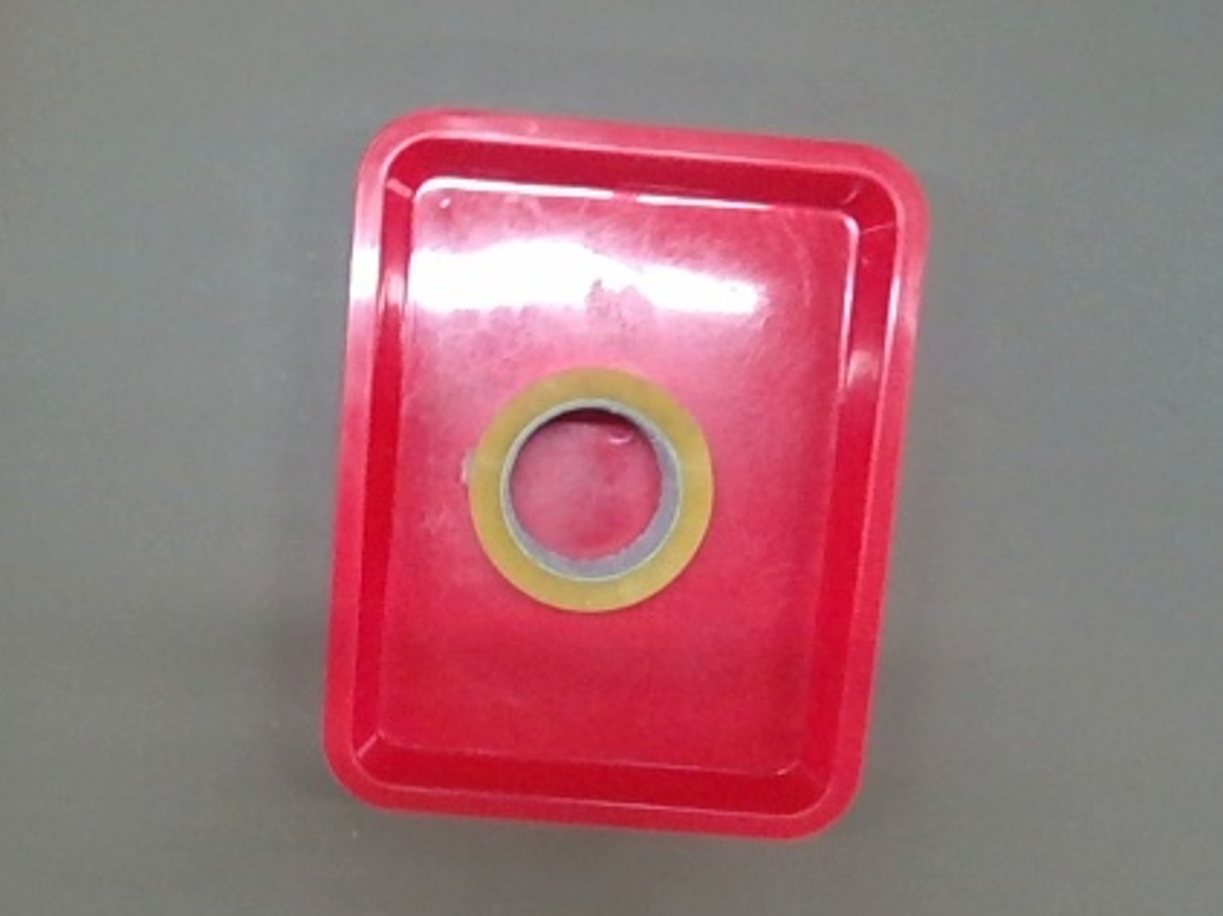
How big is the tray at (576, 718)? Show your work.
True span ≈ 33.0 cm
Edge pixels: (596, 825), (647, 127)
Span in the image = √((647 - 596)² + (825 - 127)²) = 700 px
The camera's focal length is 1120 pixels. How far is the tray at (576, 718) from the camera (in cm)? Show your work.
Distance from the camera = focal length · true span / span in the image = 1120 · 33.0 / 700 = 52.8 cm
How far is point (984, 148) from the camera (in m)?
0.537
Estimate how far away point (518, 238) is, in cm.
54.2
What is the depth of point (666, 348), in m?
0.549
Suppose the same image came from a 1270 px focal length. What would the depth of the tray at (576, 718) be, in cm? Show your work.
Distance from the camera = focal length · true span / span in the image = 1270 · 33.0 / 700 = 59.9 cm
